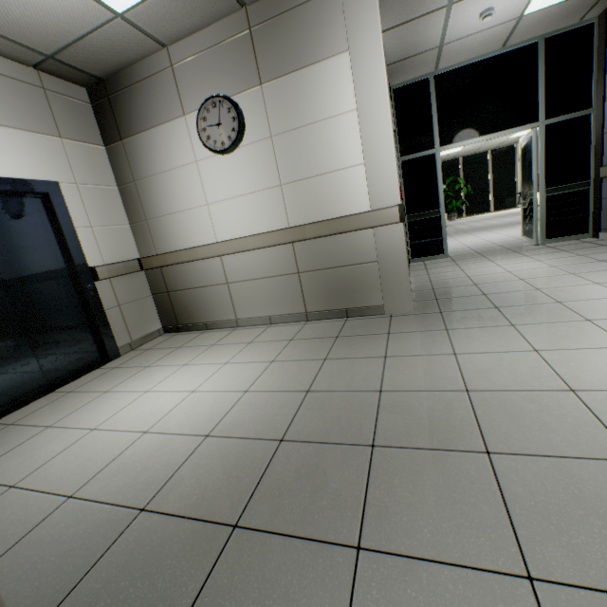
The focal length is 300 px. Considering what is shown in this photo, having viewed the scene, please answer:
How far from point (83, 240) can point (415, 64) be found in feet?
18.3

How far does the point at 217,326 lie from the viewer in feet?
13.8

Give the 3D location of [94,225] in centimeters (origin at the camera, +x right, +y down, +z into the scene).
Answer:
(-256, -96, 371)

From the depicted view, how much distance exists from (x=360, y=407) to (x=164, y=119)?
12.7ft

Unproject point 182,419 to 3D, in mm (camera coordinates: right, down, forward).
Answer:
(-834, 802, 2094)

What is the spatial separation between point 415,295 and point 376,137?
1.95 meters

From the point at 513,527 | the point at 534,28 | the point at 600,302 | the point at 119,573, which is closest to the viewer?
the point at 513,527

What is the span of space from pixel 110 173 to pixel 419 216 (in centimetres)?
526

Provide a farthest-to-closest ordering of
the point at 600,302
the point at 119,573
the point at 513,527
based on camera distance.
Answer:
the point at 600,302 → the point at 119,573 → the point at 513,527

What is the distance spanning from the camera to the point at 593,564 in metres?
0.88

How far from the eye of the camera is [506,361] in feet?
6.59

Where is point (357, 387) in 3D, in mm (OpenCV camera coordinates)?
(364, 570, 2061)

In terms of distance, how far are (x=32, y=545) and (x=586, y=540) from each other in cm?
212

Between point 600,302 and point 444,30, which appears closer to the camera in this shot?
point 600,302

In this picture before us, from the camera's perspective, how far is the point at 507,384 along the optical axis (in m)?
1.77

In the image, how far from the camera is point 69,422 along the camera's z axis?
2377 mm

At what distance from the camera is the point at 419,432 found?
1533 millimetres

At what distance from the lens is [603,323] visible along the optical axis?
2250 millimetres

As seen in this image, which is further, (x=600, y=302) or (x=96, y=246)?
(x=96, y=246)

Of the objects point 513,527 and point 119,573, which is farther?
point 119,573

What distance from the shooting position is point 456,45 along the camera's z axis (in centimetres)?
457

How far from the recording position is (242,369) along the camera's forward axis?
272cm

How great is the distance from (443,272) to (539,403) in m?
3.62
